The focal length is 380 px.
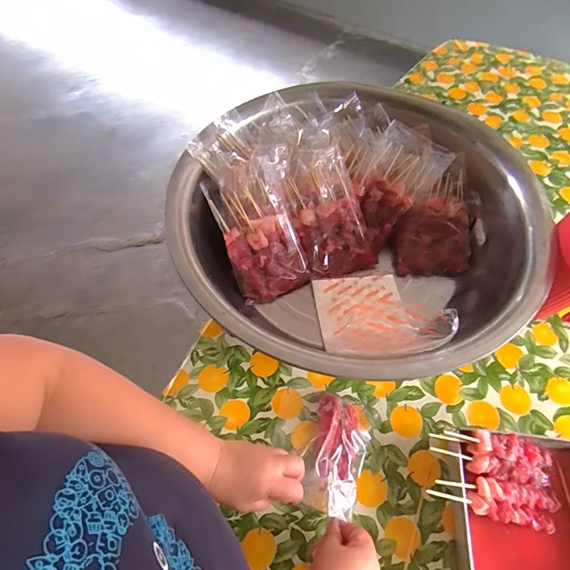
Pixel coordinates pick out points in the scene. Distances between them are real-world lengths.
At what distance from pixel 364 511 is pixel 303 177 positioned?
553mm

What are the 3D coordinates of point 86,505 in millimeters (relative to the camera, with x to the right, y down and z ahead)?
(-104, 115, 200)

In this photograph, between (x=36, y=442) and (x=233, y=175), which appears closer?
(x=36, y=442)

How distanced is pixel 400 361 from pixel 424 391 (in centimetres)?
16.1

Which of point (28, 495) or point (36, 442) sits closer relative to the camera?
point (28, 495)

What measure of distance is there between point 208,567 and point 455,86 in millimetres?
1148

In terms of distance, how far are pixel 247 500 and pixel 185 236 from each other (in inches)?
14.30

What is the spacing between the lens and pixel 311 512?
527 mm

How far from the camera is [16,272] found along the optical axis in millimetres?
1481

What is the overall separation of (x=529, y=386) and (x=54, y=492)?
2.195ft

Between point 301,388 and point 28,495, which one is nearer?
point 28,495

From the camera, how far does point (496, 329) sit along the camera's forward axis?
20.04 inches

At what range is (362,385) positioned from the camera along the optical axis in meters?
0.613

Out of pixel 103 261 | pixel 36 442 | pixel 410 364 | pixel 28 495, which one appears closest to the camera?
pixel 28 495

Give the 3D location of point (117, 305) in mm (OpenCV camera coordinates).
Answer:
(-635, 77, 1446)

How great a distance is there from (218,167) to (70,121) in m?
1.616

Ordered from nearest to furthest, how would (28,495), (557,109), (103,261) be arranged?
1. (28,495)
2. (557,109)
3. (103,261)

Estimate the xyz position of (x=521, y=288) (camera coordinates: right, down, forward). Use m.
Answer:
(0.339, 0.005, 0.547)

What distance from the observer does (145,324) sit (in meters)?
1.428

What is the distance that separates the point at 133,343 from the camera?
1400 millimetres

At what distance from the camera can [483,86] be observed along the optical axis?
101.2cm

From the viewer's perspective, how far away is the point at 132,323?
4.689 ft

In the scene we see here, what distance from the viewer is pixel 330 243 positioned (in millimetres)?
691
